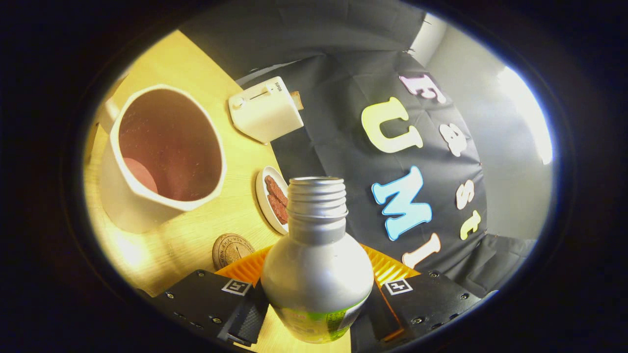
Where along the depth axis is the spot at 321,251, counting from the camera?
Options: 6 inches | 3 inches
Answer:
3 inches
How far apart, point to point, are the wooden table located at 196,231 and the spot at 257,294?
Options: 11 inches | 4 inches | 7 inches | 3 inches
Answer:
4 inches
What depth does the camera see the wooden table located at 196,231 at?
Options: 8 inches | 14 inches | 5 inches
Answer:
5 inches
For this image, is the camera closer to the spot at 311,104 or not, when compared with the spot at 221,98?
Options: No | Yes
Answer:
No
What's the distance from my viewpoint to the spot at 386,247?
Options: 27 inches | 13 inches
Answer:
27 inches
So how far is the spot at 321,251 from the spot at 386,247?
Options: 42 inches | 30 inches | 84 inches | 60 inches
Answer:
30 inches
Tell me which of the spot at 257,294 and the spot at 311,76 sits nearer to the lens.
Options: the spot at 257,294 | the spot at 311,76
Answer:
the spot at 257,294
